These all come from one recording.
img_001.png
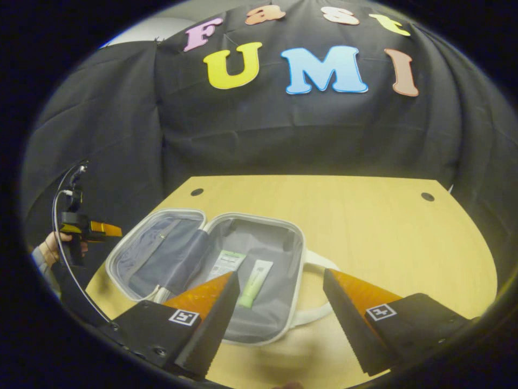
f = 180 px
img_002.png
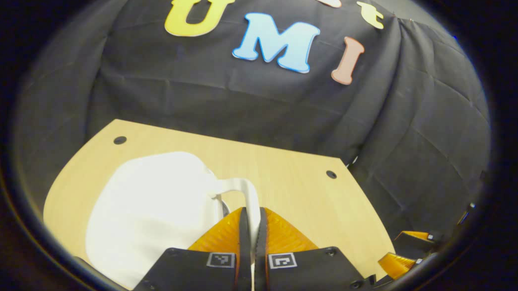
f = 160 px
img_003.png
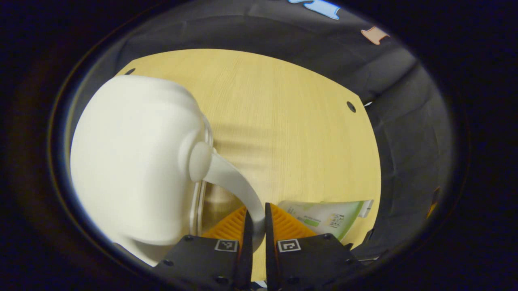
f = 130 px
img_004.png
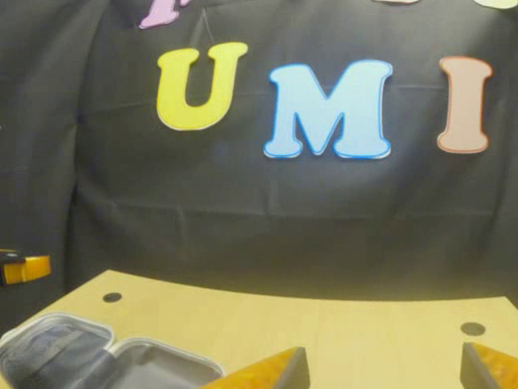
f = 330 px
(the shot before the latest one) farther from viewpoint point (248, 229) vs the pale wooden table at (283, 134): the pale wooden table at (283, 134)
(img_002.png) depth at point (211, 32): 597 mm
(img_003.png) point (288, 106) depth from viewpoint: 334 mm
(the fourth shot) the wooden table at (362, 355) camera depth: 503 mm
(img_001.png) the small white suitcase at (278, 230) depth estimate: 354 mm
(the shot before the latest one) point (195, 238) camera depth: 66 mm
